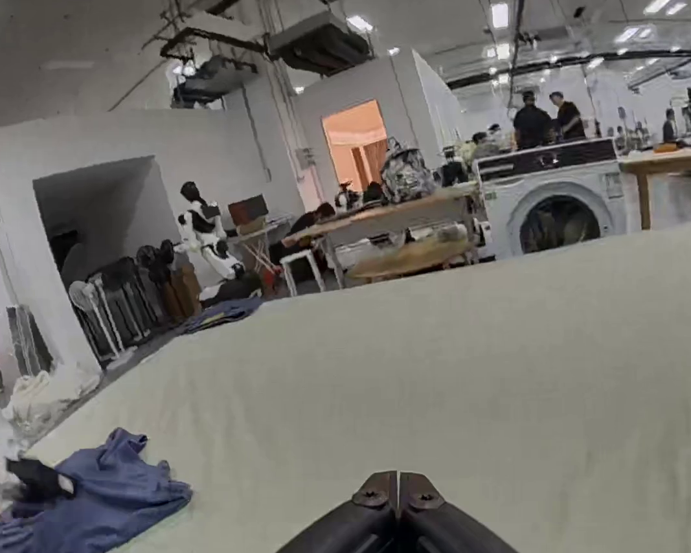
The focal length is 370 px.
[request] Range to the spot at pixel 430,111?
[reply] About 19.6 feet from the camera.
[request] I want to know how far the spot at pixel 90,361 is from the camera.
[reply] Roughly 11.6 feet from the viewpoint.
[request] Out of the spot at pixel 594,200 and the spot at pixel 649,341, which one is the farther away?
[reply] I think the spot at pixel 594,200.
